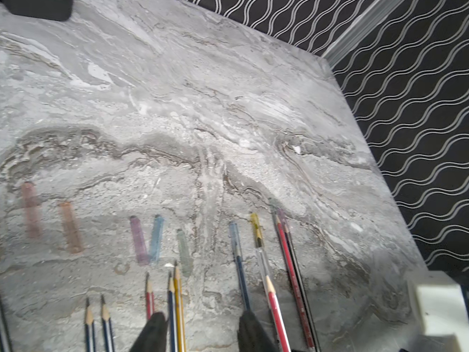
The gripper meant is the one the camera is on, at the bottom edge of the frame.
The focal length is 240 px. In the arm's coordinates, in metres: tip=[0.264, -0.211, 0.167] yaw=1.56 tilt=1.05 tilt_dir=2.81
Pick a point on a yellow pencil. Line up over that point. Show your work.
Yellow pencil: pixel (178, 277)
Going straight down, the gripper lands at: (123, 328)
Offset right in the picture ≈ 0.048 m
Offset up in the picture ≈ 0.045 m
Picture right, in the arm's axes = (cos(yaw), sin(yaw)) = (cos(1.56), sin(1.56)) = (0.011, 1.000)
Picture up, in the arm's axes = (-sin(yaw), cos(yaw)) = (-1.000, 0.011)
Move = offset right × picture right + offset up × picture up = 0.048 × (0.011, 1.000) + 0.045 × (-1.000, 0.011) = (-0.044, 0.048) m
Goal = tip + move = (0.264, -0.211) + (-0.044, 0.048) = (0.220, -0.163) m
Distance to move = √((-0.044)² + 0.048²) = 0.065 m
Lined up before moving (within 0.02 m)? 0.065 ≥ 0.02, so no
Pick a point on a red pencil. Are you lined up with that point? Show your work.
Red pencil: pixel (274, 306)
Going straight down, the gripper lands at: (123, 328)
Offset right in the picture ≈ 0.175 m
Offset up in the picture ≈ 0.023 m
Picture right, in the arm's axes = (cos(yaw), sin(yaw)) = (cos(1.56), sin(1.56)) = (0.011, 1.000)
Picture up, in the arm's axes = (-sin(yaw), cos(yaw)) = (-1.000, 0.011)
Move = offset right × picture right + offset up × picture up = 0.175 × (0.011, 1.000) + 0.023 × (-1.000, 0.011) = (-0.021, 0.175) m
Goal = tip + move = (0.264, -0.211) + (-0.021, 0.175) = (0.243, -0.036) m
Distance to move = √((-0.021)² + 0.175²) = 0.176 m
Lined up (within 0.02 m)? 0.176 ≥ 0.02, so no
